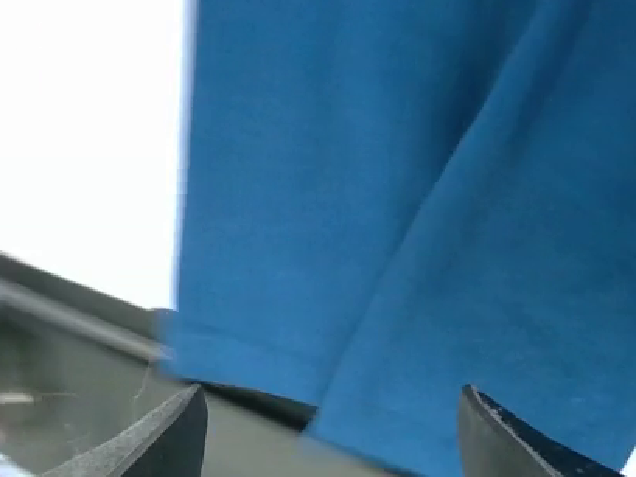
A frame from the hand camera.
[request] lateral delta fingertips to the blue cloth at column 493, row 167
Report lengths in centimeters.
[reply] Something like 5.0cm to the right.
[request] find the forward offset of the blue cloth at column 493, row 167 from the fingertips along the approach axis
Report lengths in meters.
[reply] The blue cloth at column 493, row 167: 0.075m.
